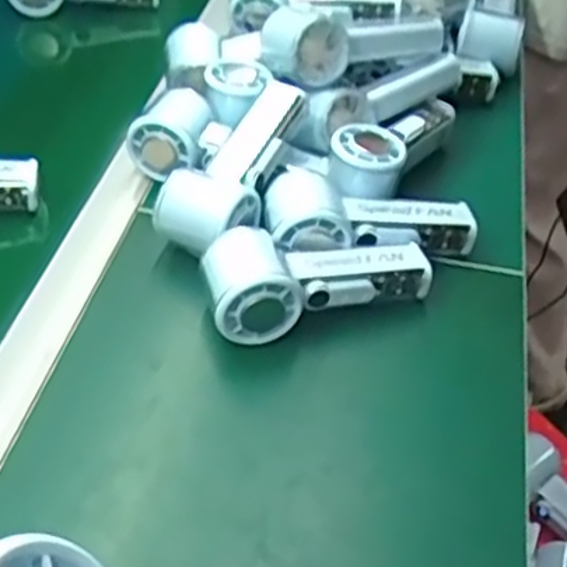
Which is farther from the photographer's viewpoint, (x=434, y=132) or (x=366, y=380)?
(x=434, y=132)

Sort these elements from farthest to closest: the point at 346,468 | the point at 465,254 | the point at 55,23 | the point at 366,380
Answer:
the point at 55,23, the point at 465,254, the point at 366,380, the point at 346,468

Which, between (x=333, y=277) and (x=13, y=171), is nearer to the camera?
(x=333, y=277)

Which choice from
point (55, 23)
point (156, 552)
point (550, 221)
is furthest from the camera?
point (550, 221)

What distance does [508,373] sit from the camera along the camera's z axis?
60.1 centimetres

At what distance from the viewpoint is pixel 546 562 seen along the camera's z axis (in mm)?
741

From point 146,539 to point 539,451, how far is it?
0.487 metres

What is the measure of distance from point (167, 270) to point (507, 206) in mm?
404

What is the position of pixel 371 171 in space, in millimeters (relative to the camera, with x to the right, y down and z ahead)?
(66, -83, 637)

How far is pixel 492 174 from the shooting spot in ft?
2.776

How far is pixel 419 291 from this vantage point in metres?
0.603

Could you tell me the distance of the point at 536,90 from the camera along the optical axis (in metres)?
0.979

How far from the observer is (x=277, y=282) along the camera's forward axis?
539 millimetres

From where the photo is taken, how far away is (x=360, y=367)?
57.0 centimetres

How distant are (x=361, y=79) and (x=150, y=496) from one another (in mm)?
441

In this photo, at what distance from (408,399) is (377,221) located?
0.445ft

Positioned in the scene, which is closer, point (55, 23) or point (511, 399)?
point (511, 399)

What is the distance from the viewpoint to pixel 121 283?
1.973 feet

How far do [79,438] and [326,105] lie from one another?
1.112 ft

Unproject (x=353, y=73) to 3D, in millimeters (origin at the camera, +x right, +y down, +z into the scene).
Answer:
(62, -187, 763)

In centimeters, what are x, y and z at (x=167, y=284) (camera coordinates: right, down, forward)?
(-8.2, 0.1, 61.0)

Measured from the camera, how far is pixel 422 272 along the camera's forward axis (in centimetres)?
60.0

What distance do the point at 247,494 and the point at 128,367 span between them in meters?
0.124
